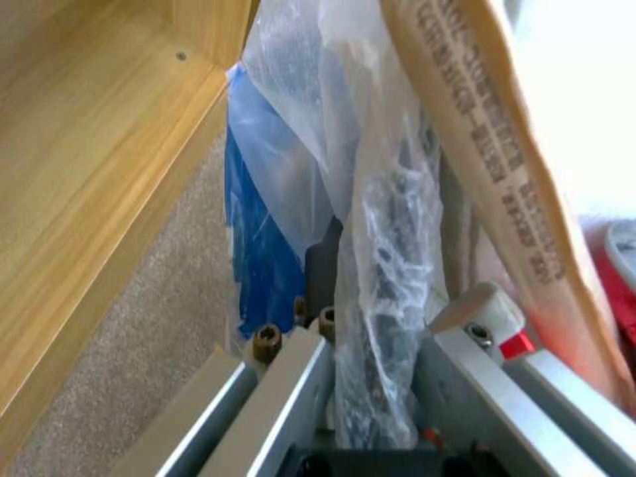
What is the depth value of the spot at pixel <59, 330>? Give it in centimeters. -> ~31.0 centimeters
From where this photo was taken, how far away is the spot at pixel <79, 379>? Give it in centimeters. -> ~37.6 centimeters
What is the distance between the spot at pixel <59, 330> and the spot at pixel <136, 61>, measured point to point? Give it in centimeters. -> ~29.4 centimeters
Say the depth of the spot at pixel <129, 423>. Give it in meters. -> ~0.380 meters
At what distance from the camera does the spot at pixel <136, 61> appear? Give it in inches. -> ~17.8 inches
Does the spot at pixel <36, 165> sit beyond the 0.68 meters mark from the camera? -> no
